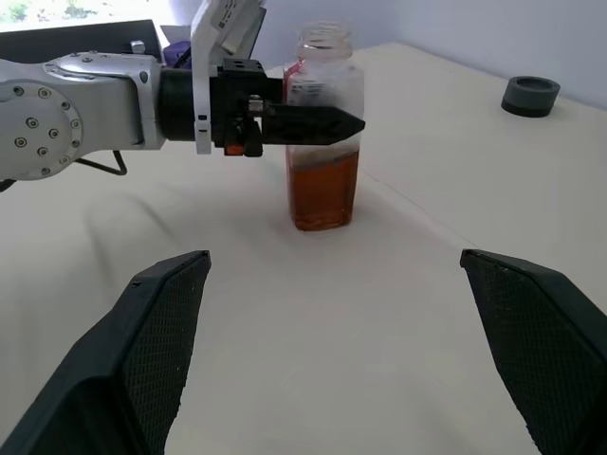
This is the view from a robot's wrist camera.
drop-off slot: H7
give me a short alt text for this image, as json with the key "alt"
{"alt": "robot gripper at a clear bottle of reddish-brown liquid on a white table"}
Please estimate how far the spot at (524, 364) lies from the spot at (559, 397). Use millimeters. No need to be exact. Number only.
10
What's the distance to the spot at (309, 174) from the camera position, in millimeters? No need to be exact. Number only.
288
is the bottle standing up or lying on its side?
standing upright
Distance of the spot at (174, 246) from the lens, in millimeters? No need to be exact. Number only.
307
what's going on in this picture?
a robot arm's gripper is at a clear bottle partly filled with reddish-brown liquid on a white table, with a dark round object further back and two black gripper fingers in the foreground.
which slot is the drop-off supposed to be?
the drop-off slot is H7.
